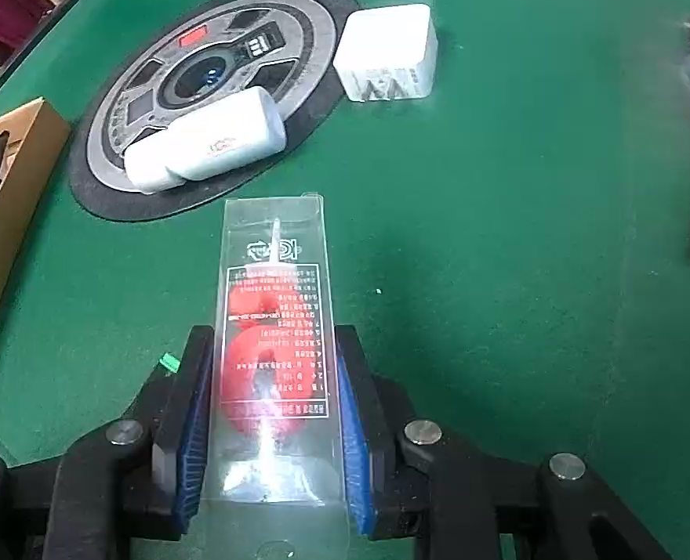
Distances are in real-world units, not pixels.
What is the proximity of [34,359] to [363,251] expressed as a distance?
0.183m

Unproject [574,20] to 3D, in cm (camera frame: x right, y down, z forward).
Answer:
(12.8, -13.1, 21.1)

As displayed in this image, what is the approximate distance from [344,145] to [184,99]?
13.0cm

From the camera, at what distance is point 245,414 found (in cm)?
9.6

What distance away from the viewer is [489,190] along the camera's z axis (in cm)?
18.4

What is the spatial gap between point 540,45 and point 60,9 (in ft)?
2.062

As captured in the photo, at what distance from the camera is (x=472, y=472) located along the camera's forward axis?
71mm

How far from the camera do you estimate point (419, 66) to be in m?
0.203

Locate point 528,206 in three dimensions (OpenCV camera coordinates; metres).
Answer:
(0.071, -0.026, 0.176)

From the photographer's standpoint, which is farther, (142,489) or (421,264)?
(421,264)

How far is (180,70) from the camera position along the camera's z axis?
30.5 cm

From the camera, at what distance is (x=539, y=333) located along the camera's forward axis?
0.154m

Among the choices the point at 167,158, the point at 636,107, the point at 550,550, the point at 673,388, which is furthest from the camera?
the point at 167,158

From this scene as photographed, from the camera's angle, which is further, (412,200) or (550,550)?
(412,200)

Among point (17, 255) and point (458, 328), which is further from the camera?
point (17, 255)

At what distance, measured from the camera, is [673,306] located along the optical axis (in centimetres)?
14.0

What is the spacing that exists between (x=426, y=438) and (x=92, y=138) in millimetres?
322

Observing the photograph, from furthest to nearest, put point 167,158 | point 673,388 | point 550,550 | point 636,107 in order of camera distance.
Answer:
point 167,158 > point 636,107 > point 673,388 > point 550,550

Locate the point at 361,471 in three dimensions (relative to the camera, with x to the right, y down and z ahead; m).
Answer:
(0.003, 0.032, 0.077)

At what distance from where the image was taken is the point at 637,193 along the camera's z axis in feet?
0.531

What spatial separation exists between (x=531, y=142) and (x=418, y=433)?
0.151 meters

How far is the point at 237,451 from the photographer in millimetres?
91

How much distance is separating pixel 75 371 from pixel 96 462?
0.170 meters
